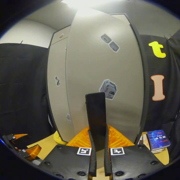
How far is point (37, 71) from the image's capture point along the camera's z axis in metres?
0.429

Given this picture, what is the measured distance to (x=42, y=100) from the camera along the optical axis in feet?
1.426

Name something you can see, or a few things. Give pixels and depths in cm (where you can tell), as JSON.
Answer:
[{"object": "yellow plush toy", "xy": [58, 137]}, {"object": "blue book", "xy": [158, 140], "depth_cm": 8.6}]

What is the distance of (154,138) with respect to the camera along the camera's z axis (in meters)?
0.097

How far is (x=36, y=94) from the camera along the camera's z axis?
431 millimetres

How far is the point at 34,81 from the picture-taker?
0.427 meters

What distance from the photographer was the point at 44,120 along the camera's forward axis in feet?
1.447

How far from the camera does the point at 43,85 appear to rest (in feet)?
1.435
